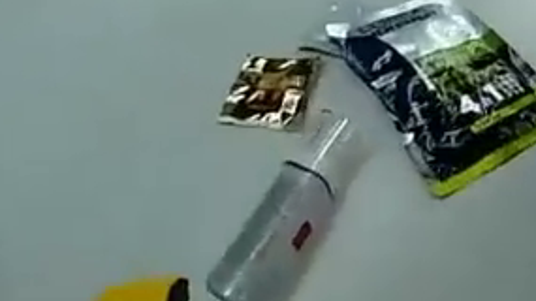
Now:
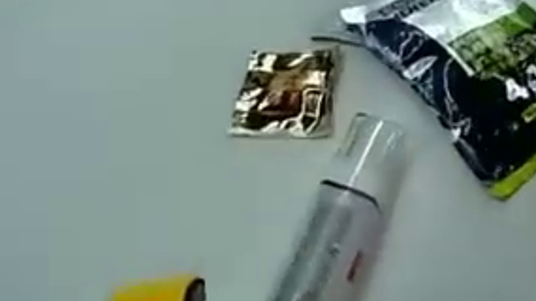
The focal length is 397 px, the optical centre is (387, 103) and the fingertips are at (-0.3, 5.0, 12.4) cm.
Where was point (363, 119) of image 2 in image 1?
[328, 116]
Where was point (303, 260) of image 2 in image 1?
[259, 224]
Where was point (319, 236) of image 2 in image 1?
[275, 206]
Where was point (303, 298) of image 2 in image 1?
[254, 256]
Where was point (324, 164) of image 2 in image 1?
[290, 151]
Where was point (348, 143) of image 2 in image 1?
[311, 136]
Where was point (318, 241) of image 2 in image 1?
[273, 210]
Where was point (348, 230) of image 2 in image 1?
[299, 200]
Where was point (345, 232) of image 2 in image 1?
[296, 202]
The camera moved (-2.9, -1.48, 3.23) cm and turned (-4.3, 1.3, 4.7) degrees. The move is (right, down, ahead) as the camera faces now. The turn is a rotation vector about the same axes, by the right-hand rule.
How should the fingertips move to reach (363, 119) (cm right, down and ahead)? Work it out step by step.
In image 1: (328, 116)
Lens distortion: small
With the camera's turn undone = (328, 116) rotated by (4.3, -1.3, -4.7) degrees = (319, 91)
Parallax in x = 319 − 363 = -44 px
Pixels from centre = 319 − 387 = -68 px
Depth = (focal length × move right − pixels from centre × move ahead) ÷ parallax = (397 × (-2.9) − (-68) × 3.23) ÷ (-44) = (-1151.3 − (-219.64)) ÷ (-44) = -931.66 ÷ (-44) = 21.2 cm
Right of the camera = (x − centre x) × depth ÷ focal length = (363 − 387) × 21.2 ÷ 397 = -1.3 cm
Down from the camera = (y − centre y) × depth ÷ focal length = (119 − 103) × 21.2 ÷ 397 = 0.9 cm
From the fingertips = (right, down, depth) − fingertips = (-1.3, 0.9, 21.2) − (-0.3, 5.0, 12.4) = (-1.0, -4.1, 8.8) cm
Would closing now pinch that exact spot? no
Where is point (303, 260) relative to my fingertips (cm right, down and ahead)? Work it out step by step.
In image 1: (259, 224)
Lens distortion: large, but it has little effect on this depth
With the camera's turn undone = (259, 224) rotated by (4.3, -1.3, -4.7) degrees = (261, 203)
Parallax in y = 203 − 260 = -57 px
Pixels from centre = 203 − 103 = 100 px
Depth = (focal length × move down − pixels from centre × move ahead) ÷ parallax = (397 × (-1.48) − 100 × 3.23) ÷ (-57) = (-587.56 − 323) ÷ (-57) = -910.56 ÷ (-57) = 16.0 cm
Right of the camera ≈ -3.6 cm
Down from the camera ≈ 6.8 cm
From the fingertips = (right, down, depth) − fingertips = (-3.6, 6.8, 16.0) − (-0.3, 5.0, 12.4) = (-3.3, 1.8, 3.6) cm
Would closing now pinch that exact spot? no
